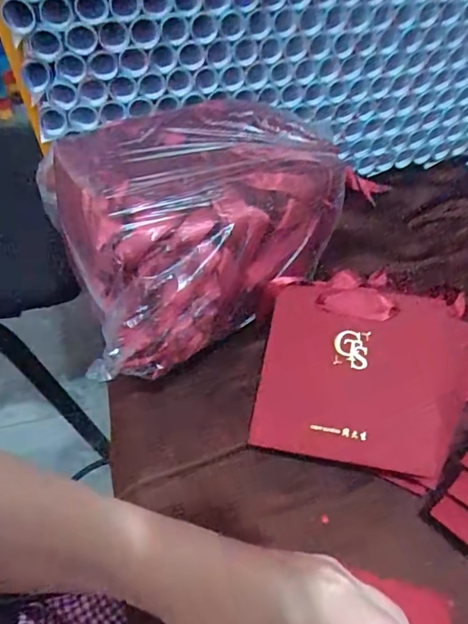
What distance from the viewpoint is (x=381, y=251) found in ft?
1.820

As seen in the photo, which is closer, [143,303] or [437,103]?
[143,303]

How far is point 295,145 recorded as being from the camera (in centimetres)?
44.4

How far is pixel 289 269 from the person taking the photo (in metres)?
0.458

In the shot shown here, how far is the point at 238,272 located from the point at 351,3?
1.061 feet

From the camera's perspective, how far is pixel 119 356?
38.5cm

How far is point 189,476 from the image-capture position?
396 millimetres

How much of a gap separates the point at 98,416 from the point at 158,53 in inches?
31.45

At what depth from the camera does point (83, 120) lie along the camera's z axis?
0.516 metres

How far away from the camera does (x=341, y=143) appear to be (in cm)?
61.3

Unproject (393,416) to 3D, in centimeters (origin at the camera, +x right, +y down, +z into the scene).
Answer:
(17.7, 11.7, 54.2)

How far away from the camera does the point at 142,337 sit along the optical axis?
0.390 meters

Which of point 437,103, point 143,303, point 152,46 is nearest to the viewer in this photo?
point 143,303

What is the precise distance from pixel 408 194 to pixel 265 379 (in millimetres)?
321

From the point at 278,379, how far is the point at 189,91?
31.9 cm

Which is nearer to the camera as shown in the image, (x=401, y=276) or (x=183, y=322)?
(x=183, y=322)

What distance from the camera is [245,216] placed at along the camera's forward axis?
0.389 m

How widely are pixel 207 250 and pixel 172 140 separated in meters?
0.134

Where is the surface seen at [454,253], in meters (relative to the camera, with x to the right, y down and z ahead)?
(0.257, -0.068, 0.568)

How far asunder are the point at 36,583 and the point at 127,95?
441 mm

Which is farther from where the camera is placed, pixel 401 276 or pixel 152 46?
pixel 401 276

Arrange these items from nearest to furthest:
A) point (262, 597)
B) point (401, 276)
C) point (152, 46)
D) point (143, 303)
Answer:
1. point (262, 597)
2. point (143, 303)
3. point (152, 46)
4. point (401, 276)

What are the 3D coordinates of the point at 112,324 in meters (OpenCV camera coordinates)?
(-0.098, 0.010, 0.391)
